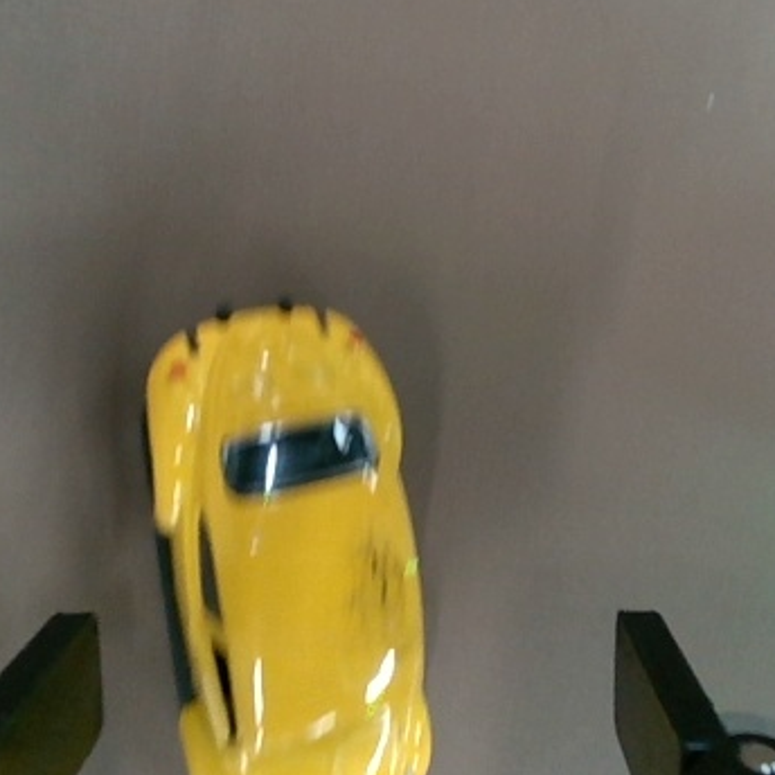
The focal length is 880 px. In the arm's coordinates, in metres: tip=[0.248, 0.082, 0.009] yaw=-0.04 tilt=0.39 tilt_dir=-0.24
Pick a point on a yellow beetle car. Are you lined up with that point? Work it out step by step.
Yellow beetle car: at (289, 571)
Spot straight below the gripper: (360, 628)
Gap right in the picture ≈ -0.017 m
Gap up in the picture ≈ 0.023 m
Picture right, in the arm's axes = (cos(yaw), sin(yaw)) = (cos(-0.04), sin(-0.04)) = (0.999, -0.040)
Picture up, in the arm's axes = (-sin(yaw), cos(yaw)) = (0.040, 0.999)
Move = gap right × picture right + gap up × picture up = -0.017 × (0.999, -0.040) + 0.023 × (0.040, 0.999) = (-0.016, 0.024) m
Target = tip + move = (0.248, 0.082) + (-0.016, 0.024) = (0.232, 0.106) m
Distance to move = √((-0.016)² + 0.024²) = 0.029 m
Lined up (within 0.02 m)? 0.029 ≥ 0.02, so no
